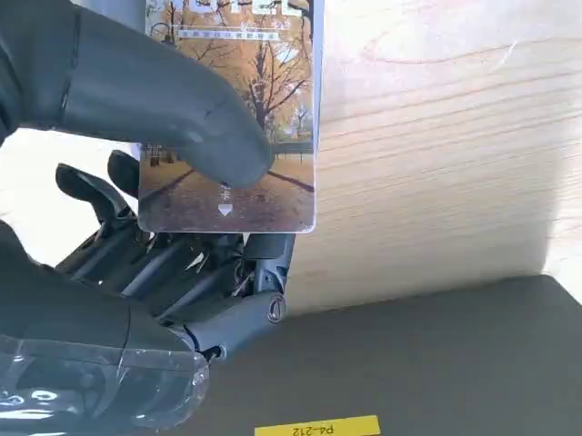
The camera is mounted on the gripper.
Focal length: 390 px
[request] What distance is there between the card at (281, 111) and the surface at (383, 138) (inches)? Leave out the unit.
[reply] 3.9
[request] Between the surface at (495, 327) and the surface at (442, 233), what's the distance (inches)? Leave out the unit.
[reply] 2.9
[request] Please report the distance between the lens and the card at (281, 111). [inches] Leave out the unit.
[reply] 5.1
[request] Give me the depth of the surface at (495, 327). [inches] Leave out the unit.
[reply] 11.0
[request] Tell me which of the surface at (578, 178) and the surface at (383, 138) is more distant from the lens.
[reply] surface at (578, 178)
